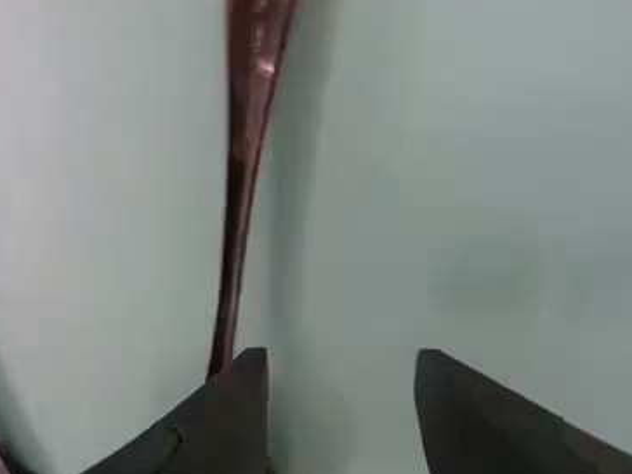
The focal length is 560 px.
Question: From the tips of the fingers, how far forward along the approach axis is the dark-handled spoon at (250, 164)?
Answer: 22 millimetres.

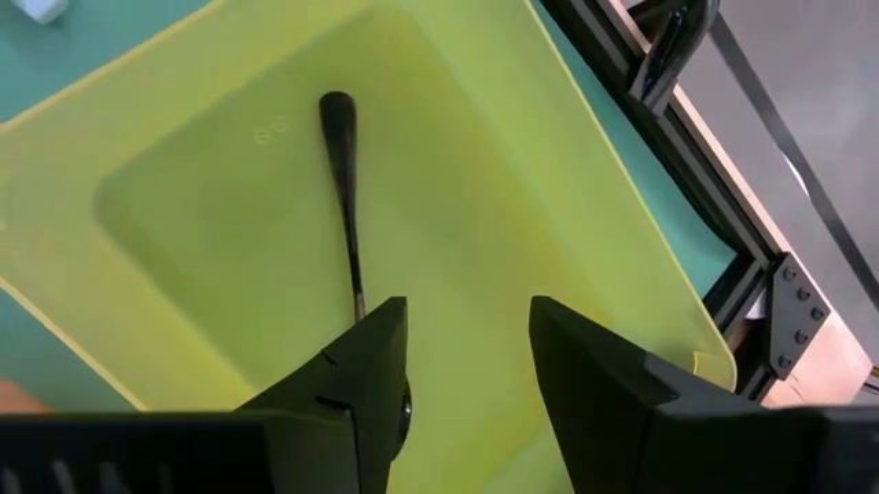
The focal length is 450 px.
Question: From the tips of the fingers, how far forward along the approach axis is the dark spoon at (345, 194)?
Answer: 107 millimetres.

